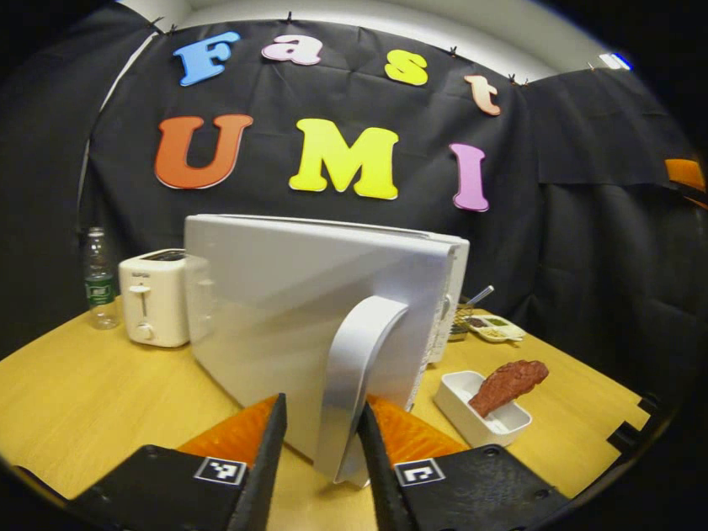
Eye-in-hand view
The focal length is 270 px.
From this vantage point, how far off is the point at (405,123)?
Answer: 83.9 cm
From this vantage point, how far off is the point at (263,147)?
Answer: 72.1 cm
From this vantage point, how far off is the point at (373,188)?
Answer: 83.8 cm
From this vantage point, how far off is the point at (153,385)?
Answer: 25.1 cm
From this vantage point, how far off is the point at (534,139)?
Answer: 92.8 cm
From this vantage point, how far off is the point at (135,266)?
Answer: 31.8 cm
